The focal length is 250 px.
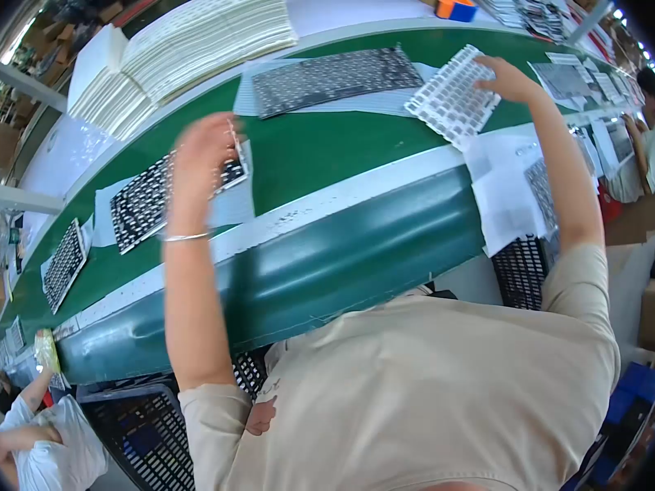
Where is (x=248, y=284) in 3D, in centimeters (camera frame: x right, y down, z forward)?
(-12.7, 6.3, 38.6)

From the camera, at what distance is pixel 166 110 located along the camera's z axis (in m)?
0.39

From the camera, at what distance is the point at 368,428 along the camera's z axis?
16.0cm

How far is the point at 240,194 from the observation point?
0.37 metres

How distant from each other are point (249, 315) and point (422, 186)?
353 mm

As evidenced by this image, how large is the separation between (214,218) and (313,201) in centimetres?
16.0

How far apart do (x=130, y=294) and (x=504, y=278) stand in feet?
4.58

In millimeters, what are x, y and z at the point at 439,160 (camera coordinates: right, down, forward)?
(180, -137, 359)

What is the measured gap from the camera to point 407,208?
0.39 metres

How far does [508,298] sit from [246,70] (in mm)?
1361

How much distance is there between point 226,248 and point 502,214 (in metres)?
0.45

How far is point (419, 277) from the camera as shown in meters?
0.36

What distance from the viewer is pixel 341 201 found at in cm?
36.9

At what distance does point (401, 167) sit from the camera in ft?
1.20

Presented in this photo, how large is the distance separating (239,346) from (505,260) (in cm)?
112.2

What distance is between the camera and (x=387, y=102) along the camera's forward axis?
0.37 m

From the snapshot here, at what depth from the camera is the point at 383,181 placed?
0.37 meters

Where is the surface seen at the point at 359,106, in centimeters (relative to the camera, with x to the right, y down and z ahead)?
(5.7, -23.5, 37.4)
